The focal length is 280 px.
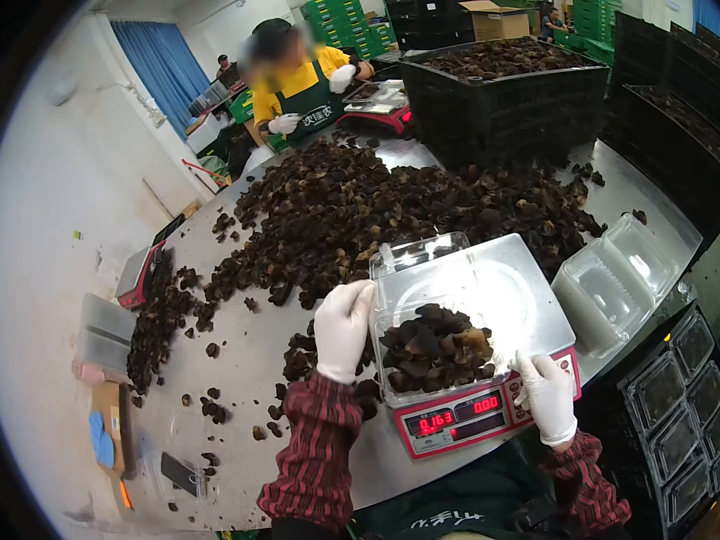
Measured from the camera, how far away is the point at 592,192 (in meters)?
0.522

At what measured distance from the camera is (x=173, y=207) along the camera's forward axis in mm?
2296

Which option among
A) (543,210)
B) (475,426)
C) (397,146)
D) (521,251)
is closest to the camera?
(475,426)

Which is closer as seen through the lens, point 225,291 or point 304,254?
point 304,254

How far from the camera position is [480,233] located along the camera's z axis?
52.8cm

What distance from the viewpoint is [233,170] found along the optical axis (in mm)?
3074

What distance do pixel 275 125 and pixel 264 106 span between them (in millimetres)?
159

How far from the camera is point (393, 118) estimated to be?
0.849 m

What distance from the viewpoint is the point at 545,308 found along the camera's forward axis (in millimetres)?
345

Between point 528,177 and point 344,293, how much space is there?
0.558 metres

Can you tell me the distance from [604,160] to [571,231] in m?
0.404

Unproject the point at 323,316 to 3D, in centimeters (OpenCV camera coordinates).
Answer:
(-4.3, 5.4, 31.9)

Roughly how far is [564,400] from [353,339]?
0.259 m

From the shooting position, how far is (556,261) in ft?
1.477

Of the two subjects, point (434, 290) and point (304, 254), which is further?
point (304, 254)

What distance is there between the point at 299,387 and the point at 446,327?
199 mm

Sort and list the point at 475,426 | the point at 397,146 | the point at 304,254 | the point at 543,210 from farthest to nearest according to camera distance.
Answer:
the point at 397,146, the point at 304,254, the point at 543,210, the point at 475,426

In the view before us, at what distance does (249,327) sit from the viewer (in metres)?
0.673

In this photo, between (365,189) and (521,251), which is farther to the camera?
(365,189)

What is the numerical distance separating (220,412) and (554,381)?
68.6 cm

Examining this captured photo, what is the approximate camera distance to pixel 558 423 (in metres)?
0.211

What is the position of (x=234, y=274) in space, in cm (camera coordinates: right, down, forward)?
(-39.0, 0.9, 79.6)

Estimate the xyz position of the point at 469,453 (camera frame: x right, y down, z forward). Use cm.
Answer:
(17.2, 30.7, 35.9)
